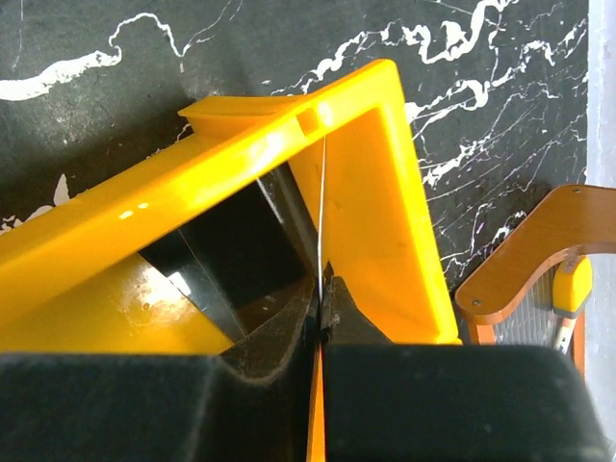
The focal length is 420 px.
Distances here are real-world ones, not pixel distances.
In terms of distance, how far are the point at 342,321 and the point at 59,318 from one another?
109 mm

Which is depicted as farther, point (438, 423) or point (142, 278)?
point (142, 278)

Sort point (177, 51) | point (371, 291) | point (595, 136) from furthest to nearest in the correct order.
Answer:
point (595, 136), point (371, 291), point (177, 51)

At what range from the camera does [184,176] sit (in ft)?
0.298

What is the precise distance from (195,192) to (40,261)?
3.1cm

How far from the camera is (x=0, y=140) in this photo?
0.137m

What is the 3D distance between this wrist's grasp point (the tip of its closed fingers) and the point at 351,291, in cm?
5.6

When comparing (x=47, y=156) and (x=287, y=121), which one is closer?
(x=287, y=121)

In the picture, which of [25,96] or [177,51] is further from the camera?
[177,51]

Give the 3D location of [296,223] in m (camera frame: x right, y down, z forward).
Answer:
(-0.005, -0.003, 0.193)

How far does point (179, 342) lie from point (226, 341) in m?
0.021

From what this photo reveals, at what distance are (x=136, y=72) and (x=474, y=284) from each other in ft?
0.856

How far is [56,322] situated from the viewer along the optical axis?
151 mm

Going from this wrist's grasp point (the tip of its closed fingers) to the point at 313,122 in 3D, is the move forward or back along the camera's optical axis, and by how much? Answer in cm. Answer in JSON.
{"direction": "back", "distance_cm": 4.3}

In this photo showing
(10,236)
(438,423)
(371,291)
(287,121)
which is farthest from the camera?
(371,291)

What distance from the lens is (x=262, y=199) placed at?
18.2 centimetres

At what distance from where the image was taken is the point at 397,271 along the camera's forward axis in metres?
0.163

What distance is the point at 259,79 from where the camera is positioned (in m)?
0.182

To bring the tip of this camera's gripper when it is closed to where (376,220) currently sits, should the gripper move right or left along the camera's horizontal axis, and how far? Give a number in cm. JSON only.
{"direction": "right", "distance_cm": 2.1}

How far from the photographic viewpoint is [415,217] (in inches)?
5.48

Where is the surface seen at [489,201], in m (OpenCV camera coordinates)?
(0.141, -0.023, 0.314)

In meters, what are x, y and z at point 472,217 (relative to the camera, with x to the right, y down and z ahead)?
(0.123, -0.010, 0.303)

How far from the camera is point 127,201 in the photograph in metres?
0.086

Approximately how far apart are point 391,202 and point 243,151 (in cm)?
6.1

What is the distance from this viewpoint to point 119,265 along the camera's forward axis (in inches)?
6.25

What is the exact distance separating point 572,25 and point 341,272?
313 millimetres

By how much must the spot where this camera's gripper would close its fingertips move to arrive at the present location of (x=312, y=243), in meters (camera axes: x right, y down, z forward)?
(-0.003, -0.013, 0.050)
